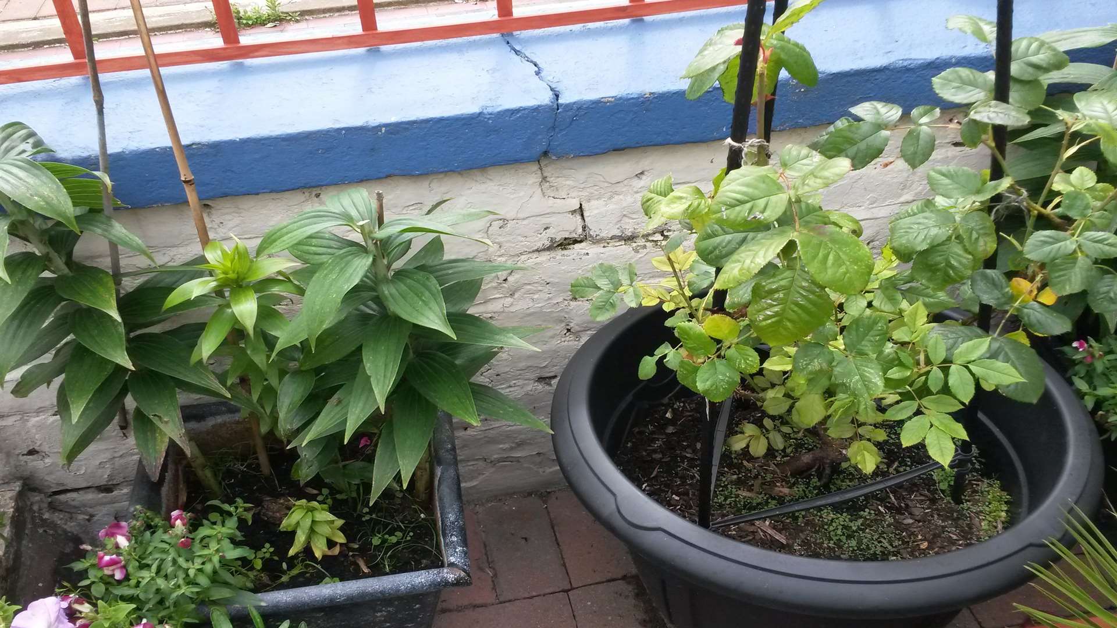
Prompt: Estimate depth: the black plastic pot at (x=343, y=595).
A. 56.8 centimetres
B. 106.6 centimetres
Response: B.

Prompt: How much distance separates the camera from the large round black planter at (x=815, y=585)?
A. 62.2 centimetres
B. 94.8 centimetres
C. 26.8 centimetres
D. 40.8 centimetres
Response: B.

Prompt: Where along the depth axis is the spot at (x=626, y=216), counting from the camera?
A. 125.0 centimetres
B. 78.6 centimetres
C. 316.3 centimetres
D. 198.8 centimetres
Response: A.

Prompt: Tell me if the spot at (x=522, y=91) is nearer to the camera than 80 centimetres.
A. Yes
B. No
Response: B.

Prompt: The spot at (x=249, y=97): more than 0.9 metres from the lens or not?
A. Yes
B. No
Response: A.

